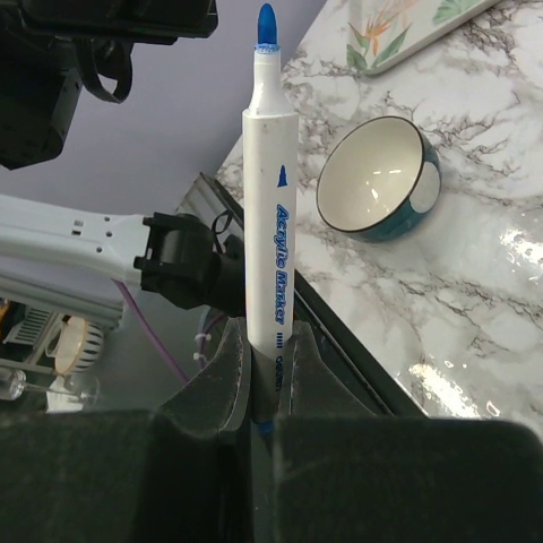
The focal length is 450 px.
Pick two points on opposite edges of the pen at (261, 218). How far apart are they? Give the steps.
Physical size: about 1.1 cm
Edges: (244, 218), (294, 218)
Size in pixels = 294 - 244 = 50 px
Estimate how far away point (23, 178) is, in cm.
63.1
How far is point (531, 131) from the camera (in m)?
0.36
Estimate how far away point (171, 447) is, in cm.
3.9
